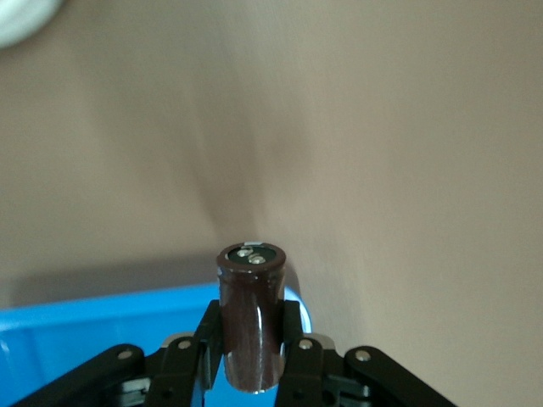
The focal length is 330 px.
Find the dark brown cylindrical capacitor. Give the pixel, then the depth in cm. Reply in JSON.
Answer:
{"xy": [252, 315], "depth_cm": 13.5}

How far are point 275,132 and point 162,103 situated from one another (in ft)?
0.26

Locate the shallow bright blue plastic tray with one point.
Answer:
[102, 318]

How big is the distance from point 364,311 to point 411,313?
0.04 meters

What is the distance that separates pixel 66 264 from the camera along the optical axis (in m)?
0.25

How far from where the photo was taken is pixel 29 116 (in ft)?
0.73

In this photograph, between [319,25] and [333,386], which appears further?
[319,25]

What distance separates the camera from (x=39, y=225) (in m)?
0.24

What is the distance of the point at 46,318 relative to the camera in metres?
0.22

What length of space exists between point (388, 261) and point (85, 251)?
22.7cm

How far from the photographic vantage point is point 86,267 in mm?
247

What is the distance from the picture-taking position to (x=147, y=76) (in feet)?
0.71

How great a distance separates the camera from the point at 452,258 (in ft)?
0.81

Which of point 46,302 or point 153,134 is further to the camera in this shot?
point 46,302

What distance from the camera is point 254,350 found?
0.14 m

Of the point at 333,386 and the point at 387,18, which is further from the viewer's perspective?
the point at 387,18

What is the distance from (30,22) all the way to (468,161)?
300 millimetres

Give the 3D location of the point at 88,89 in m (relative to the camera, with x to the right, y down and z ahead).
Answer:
(-0.125, -0.079, 0.219)

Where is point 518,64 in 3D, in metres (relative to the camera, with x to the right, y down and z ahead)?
(0.163, -0.095, 0.218)
